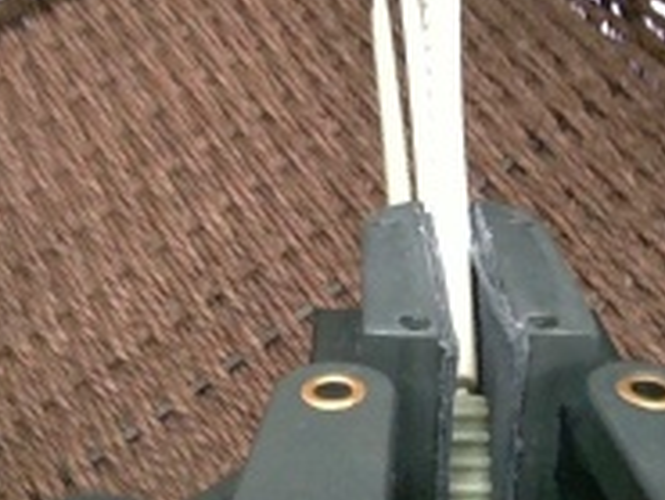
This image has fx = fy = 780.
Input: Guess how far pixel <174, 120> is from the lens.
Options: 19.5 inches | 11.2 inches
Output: 11.2 inches
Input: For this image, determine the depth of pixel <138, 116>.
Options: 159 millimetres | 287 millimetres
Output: 287 millimetres
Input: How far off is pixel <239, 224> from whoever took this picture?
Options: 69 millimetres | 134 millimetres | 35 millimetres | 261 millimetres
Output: 261 millimetres
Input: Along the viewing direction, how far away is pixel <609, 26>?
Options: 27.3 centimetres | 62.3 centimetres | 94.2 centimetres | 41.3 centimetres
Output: 27.3 centimetres
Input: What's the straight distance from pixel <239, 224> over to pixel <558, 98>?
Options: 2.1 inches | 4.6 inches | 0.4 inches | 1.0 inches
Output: 4.6 inches
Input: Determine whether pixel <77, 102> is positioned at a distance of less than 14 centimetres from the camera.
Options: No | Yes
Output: No
